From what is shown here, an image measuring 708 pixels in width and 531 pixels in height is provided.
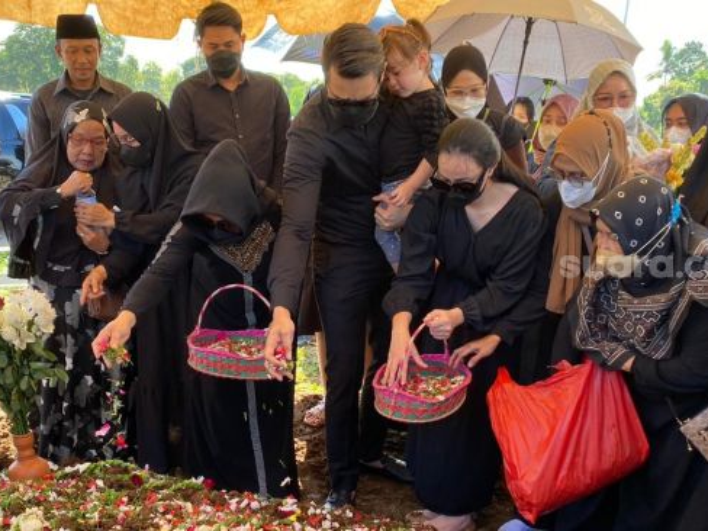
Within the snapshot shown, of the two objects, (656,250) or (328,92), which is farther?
(328,92)

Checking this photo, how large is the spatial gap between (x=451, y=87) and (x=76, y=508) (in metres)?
2.16

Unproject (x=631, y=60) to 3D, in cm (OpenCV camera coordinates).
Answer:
(160, -119, 411)

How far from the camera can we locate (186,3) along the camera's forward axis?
3865 mm

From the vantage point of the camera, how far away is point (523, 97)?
23.4ft

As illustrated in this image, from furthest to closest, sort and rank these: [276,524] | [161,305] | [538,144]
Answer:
[538,144] > [161,305] > [276,524]

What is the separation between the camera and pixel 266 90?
3.39 metres

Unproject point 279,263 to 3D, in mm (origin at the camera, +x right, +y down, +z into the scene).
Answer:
(-268, -8, 2488)

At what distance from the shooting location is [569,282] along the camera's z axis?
8.42ft

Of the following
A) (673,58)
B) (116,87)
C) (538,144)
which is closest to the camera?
(116,87)

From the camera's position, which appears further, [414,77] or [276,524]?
[414,77]

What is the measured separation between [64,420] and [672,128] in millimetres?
3492

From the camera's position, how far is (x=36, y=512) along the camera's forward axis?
1.79 meters

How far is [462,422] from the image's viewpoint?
8.81 ft

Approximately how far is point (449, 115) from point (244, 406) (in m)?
1.47

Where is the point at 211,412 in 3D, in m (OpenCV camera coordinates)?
(-0.59, 0.60, 2.83)

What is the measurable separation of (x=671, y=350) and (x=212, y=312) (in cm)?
165

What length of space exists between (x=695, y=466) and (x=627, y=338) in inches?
18.0

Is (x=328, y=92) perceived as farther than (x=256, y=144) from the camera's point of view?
No

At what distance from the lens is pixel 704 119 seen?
13.1 ft

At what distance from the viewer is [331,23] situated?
150 inches

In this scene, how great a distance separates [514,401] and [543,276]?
531 mm

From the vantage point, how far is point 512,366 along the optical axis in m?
2.77
